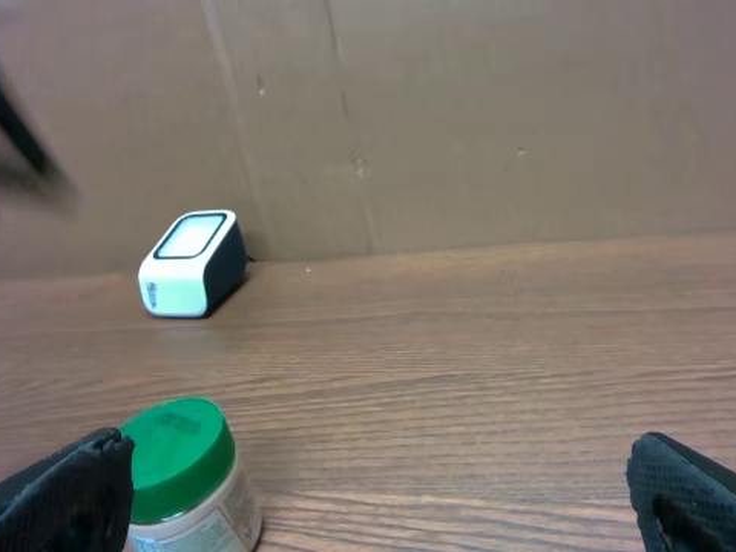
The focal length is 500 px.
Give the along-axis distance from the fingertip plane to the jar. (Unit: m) 0.102m.
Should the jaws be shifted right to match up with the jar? No.
